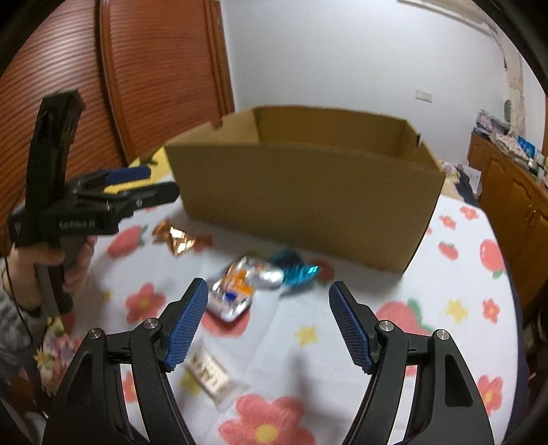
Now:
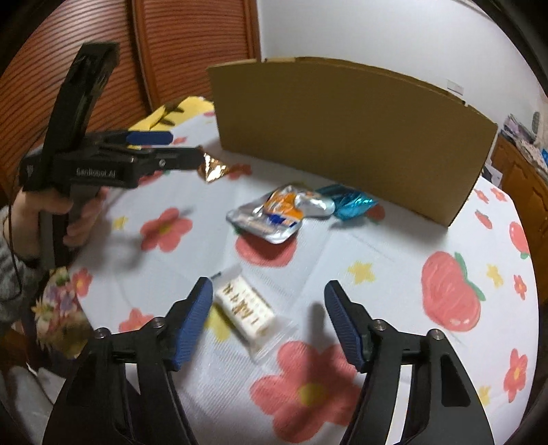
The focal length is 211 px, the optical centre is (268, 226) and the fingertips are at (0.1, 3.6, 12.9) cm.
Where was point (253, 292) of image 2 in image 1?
[212, 361]
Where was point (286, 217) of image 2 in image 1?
[238, 294]
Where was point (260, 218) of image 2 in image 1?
[218, 294]
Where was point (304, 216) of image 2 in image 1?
[256, 289]
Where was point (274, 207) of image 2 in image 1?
[229, 285]
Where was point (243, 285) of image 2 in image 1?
[204, 355]
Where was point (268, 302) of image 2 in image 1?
[224, 368]
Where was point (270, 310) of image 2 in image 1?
[225, 375]
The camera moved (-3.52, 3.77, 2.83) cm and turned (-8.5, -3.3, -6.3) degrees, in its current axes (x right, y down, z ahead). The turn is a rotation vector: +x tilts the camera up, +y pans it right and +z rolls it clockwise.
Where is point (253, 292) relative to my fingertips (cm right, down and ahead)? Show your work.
Same point in image 1: (212, 361)
Lens distortion: too large to triangulate
Depth ≈ 12.2 cm
Right of the camera = (x − centre x) × depth ÷ focal length = (253 − 268) × 12.2 ÷ 211 = -0.9 cm
Down from the camera = (y − centre y) × depth ÷ focal length = (292 − 226) × 12.2 ÷ 211 = 3.8 cm
Offset = (right, down, depth) − fingertips = (-0.9, 3.8, 12.2) − (0.1, 3.6, 12.9) = (-1.0, 0.2, -0.7) cm
If I closed now, would that point be between the fingertips? yes
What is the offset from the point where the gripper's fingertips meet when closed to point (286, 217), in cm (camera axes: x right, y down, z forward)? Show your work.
Same point in image 1: (238, 294)
Lens distortion: small
Corrected for the turn = (238, 294) rotated by (8.5, 3.3, 6.3) degrees = (246, 258)
Disparity in y = 258 − 217 = 41 px
Pixels from centre = 258 − 226 = 32 px
Depth = (focal length × move down − pixels from centre × move ahead) ÷ disparity = (211 × 3.77 − 32 × 2.83) ÷ 41 = (795.47 − 90.56) ÷ 41 = 704.91 ÷ 41 = 17.2 cm
Right of the camera = (x − centre x) × depth ÷ focal length = (286 − 268) × 17.2 ÷ 211 = 1.5 cm
Down from the camera = (y − centre y) × depth ÷ focal length = (217 − 226) × 17.2 ÷ 211 = -0.7 cm
Offset = (right, down, depth) − fingertips = (1.5, -0.7, 17.2) − (0.1, 3.6, 12.9) = (1.4, -4.3, 4.3) cm
If I closed now, would that point be between the fingertips? no
